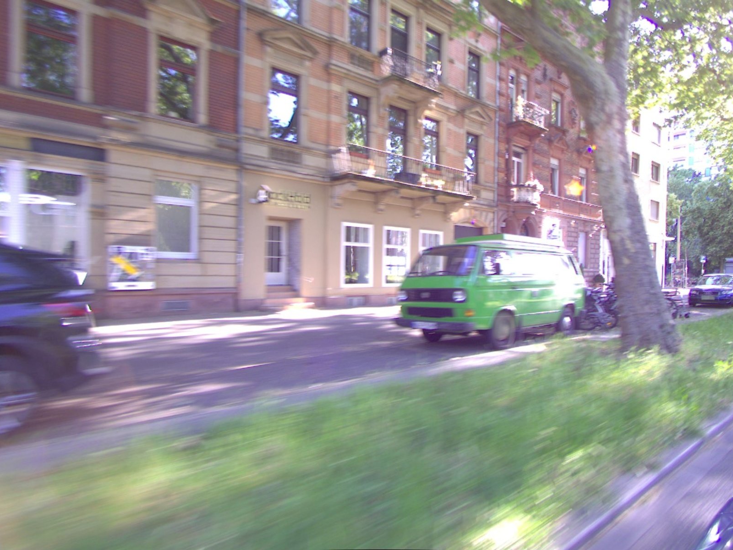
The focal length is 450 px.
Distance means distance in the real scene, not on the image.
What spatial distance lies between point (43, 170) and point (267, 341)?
7.25 m

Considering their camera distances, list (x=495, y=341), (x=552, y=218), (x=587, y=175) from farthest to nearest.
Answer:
(x=587, y=175) > (x=552, y=218) > (x=495, y=341)

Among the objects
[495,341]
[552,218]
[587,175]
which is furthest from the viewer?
[587,175]

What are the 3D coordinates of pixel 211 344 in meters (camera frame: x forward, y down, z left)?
(8.20, 1.19, 2.74)

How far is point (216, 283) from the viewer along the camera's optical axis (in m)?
12.8

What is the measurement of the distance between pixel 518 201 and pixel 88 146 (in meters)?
17.4

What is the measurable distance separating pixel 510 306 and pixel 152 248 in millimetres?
8991

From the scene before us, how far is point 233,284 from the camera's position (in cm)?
1311

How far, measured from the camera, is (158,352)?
747 centimetres

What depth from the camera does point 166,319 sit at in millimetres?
11140

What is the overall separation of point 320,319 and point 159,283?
4.25 m

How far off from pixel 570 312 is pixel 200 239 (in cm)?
954

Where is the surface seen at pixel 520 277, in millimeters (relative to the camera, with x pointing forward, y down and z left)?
(8195, 55, -2814)

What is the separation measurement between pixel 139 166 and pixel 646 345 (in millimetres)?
11464

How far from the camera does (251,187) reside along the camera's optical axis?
13.5 metres

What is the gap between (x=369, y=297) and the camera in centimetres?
1639

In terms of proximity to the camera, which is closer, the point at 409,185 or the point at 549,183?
the point at 409,185

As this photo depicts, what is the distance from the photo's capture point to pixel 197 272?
12.5 m

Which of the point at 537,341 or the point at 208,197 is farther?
the point at 208,197

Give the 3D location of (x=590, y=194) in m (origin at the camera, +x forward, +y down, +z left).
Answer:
(27.30, -4.73, -13.71)

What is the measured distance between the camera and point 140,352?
24.3ft

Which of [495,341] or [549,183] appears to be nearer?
[495,341]

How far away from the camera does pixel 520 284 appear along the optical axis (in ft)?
27.0
